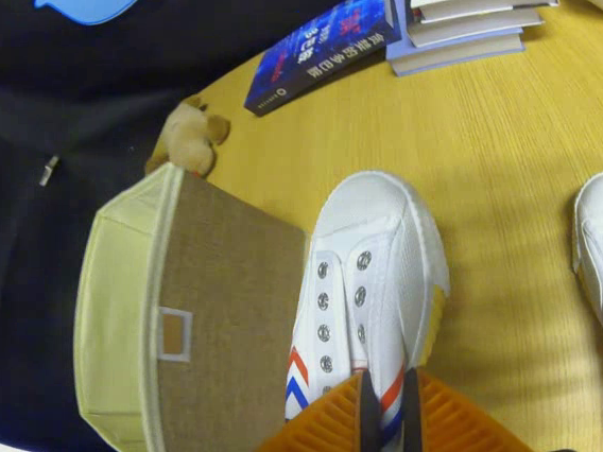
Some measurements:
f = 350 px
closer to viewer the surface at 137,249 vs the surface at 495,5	surface at 495,5
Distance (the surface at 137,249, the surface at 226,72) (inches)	23.8
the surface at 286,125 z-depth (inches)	19.1
